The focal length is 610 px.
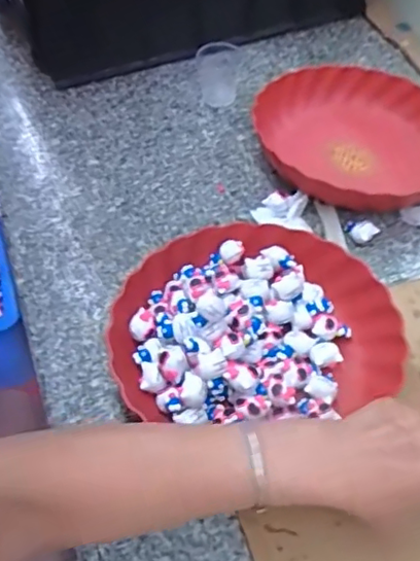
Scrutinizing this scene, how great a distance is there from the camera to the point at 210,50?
878 mm

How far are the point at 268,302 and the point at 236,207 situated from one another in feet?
0.558

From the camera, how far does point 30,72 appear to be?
866 millimetres

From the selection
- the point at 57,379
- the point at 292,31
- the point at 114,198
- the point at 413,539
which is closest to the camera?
the point at 413,539

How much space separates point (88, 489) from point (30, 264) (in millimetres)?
331

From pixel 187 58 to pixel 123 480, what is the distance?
2.213ft

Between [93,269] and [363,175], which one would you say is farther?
[363,175]

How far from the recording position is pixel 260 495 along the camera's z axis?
0.384 metres

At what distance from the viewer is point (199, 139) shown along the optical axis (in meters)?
0.772

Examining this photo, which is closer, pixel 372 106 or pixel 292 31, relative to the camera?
pixel 372 106

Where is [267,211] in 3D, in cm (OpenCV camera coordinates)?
(6.3, -7.6, 67.4)

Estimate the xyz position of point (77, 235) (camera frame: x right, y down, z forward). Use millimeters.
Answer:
(-142, -49, 658)

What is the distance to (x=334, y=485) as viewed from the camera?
0.388 meters

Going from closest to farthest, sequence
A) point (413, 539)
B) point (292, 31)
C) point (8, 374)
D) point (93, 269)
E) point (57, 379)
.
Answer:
point (413, 539) → point (57, 379) → point (93, 269) → point (8, 374) → point (292, 31)

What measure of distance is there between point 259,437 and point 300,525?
4.65 inches

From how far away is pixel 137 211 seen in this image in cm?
68.6

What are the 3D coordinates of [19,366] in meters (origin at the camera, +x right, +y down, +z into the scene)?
(-0.245, 0.111, 0.782)

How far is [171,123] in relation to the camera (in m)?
0.793

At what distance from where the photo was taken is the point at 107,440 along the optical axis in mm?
374

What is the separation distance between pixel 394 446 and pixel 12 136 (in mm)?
595

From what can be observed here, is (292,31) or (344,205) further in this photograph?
(292,31)

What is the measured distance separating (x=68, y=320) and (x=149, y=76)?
0.426 metres

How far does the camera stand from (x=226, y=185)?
28.17 inches
